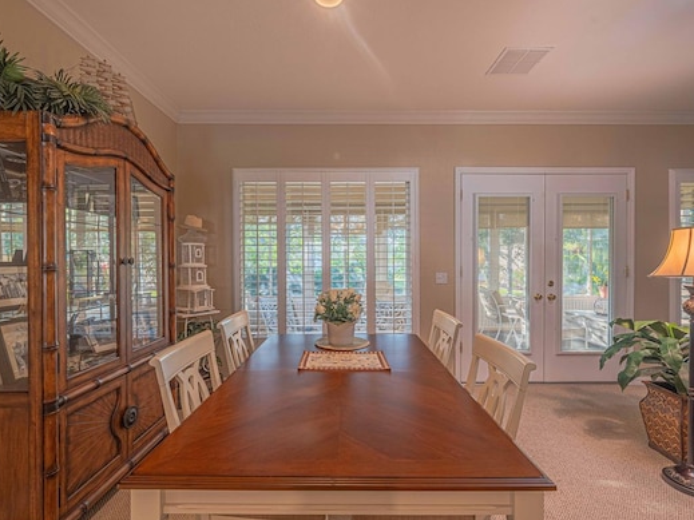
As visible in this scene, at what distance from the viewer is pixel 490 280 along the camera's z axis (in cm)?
374

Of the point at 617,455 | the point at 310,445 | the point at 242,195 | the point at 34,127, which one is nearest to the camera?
the point at 310,445

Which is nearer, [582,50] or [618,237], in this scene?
[582,50]

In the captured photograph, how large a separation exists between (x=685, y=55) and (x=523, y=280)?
203 cm

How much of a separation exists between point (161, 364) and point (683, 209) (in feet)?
15.3

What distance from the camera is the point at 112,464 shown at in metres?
1.93

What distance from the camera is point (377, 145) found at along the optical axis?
3.70 m

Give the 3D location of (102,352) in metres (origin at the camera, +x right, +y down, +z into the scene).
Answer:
(-1.24, 0.47, 1.94)

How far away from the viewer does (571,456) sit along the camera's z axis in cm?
247

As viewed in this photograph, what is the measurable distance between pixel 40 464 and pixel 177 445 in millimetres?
906

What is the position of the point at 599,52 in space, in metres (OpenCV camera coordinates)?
(1.71, -1.41, 2.61)

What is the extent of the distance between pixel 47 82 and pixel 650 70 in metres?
3.78

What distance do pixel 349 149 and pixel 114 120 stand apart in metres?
2.16

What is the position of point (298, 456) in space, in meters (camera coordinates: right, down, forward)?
(-0.13, 0.53, 1.04)

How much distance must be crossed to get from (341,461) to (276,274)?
2.76 metres

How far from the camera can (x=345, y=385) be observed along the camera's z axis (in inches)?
62.7

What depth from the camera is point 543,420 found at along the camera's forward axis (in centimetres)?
297

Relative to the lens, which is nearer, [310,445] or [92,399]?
[310,445]

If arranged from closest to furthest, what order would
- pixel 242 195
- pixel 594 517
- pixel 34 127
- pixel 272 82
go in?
pixel 34 127 < pixel 594 517 < pixel 272 82 < pixel 242 195

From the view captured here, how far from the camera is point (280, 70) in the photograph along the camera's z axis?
2.82 m

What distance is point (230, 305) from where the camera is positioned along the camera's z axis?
368 cm

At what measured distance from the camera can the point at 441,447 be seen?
42.7 inches
